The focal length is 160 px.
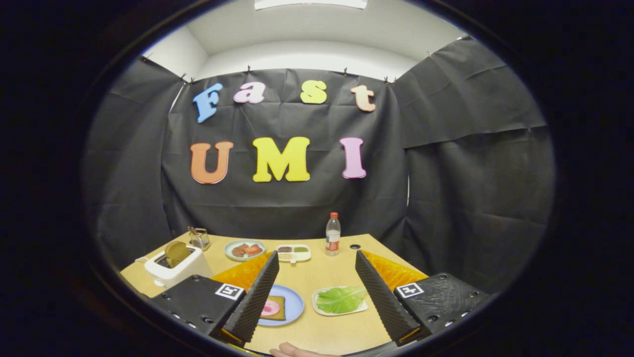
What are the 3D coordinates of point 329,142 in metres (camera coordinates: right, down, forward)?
(0.049, -0.294, 1.009)

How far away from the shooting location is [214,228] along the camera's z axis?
2.651ft

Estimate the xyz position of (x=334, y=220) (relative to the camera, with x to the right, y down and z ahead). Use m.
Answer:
(0.052, 0.186, 0.649)

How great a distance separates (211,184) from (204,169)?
12.5 cm

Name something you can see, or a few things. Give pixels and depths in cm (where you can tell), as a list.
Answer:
- white toaster (173,269)
- small white tray (318,307)
- small wire rack (198,238)
- leafy greens (342,298): 33.5 cm
- divided white dish (293,254): 61.7 cm
- pale plate (230,252): 56.7 cm

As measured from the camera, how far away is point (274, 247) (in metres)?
0.694

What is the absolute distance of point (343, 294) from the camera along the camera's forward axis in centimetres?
35.6

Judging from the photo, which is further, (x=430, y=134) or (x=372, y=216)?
(x=372, y=216)

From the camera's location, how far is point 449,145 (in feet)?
2.267

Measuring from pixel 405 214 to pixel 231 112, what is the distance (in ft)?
4.839

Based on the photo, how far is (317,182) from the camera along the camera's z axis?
987 mm

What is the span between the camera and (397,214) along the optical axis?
1.019 m

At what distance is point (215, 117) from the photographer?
832 mm

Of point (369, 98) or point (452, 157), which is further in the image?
point (369, 98)

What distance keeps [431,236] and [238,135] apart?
143.6 cm

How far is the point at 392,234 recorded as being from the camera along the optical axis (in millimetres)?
1025

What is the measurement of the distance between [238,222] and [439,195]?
4.061ft

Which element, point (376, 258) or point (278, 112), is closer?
point (376, 258)
